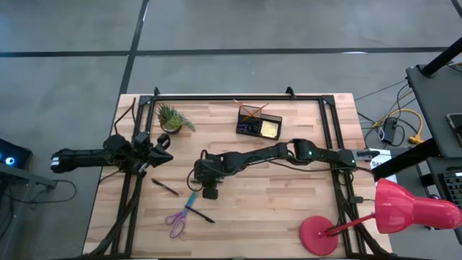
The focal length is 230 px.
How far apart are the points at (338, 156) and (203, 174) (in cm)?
51.4
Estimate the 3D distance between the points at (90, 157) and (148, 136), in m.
0.250
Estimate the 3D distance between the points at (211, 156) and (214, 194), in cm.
16.0
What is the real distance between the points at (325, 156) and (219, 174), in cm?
38.3
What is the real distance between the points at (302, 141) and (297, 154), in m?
0.048
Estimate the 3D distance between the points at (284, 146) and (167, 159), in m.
0.395
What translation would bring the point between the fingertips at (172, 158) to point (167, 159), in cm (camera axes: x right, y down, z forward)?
-1.5, 0.2, -0.2
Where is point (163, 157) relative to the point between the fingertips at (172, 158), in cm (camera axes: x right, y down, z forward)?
-2.9, -0.3, -0.4
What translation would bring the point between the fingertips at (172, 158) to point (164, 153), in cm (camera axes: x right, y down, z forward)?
-2.8, -1.6, 1.1
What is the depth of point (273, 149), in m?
0.757
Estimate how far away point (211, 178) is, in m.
0.912
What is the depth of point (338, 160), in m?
0.862
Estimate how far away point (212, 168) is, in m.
0.832
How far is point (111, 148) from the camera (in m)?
0.760
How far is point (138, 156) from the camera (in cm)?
81.4
